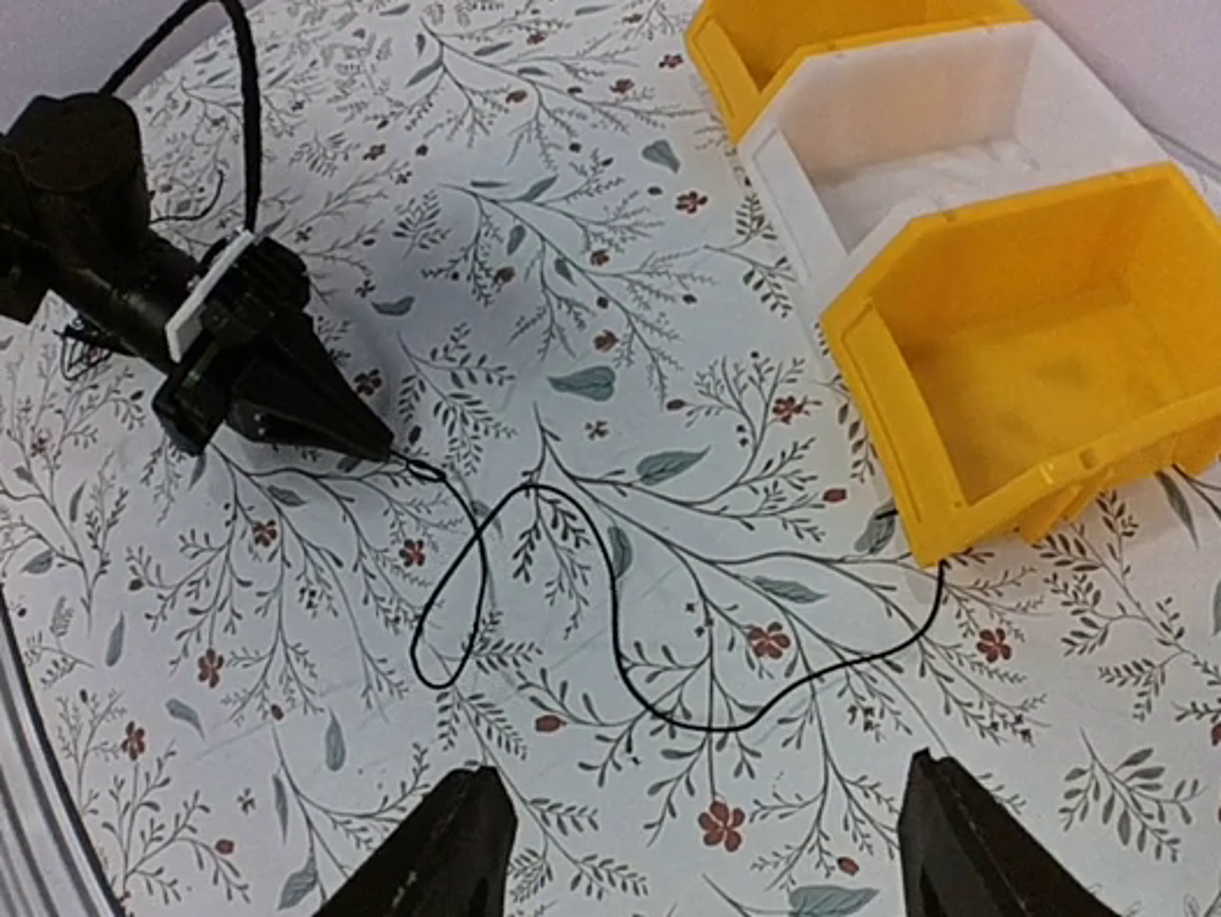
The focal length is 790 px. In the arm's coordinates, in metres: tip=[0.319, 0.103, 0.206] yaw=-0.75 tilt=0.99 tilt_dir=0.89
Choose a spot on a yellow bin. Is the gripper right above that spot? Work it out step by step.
Yellow bin: pixel (1061, 344)
Where the gripper would land: (760, 822)
Offset right in the picture ~ 0.158 m
Offset up in the picture ~ 0.197 m
Picture right, in the arm's axes = (cos(yaw), sin(yaw)) = (cos(-0.75), sin(-0.75)) = (0.732, -0.682)
Picture up, in the arm's axes = (-sin(yaw), cos(yaw)) = (0.682, 0.732)
Move = offset right * picture right + offset up * picture up = 0.158 * (0.732, -0.682) + 0.197 * (0.682, 0.732) = (0.250, 0.036) m
Target = tip + move = (0.319, 0.103) + (0.250, 0.036) = (0.569, 0.139) m
Length of the move = sqrt(0.250**2 + 0.036**2) = 0.253 m
Lined up (within 0.02 m)? 0.253 >= 0.02, so no
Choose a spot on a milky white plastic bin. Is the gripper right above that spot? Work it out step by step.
Milky white plastic bin: pixel (885, 135)
Where the gripper would land: (760, 822)
Offset right in the picture ~ 0.091 m
Offset up in the picture ~ 0.329 m
Picture right, in the arm's axes = (cos(yaw), sin(yaw)) = (cos(-0.75), sin(-0.75)) = (0.732, -0.682)
Picture up, in the arm's axes = (-sin(yaw), cos(yaw)) = (0.682, 0.732)
Move = offset right * picture right + offset up * picture up = 0.091 * (0.732, -0.682) + 0.329 * (0.682, 0.732) = (0.291, 0.179) m
Target = tip + move = (0.319, 0.103) + (0.291, 0.179) = (0.610, 0.282) m
Length of the move = sqrt(0.291**2 + 0.179**2) = 0.342 m
Lined up (within 0.02 m)? 0.342 >= 0.02, so no
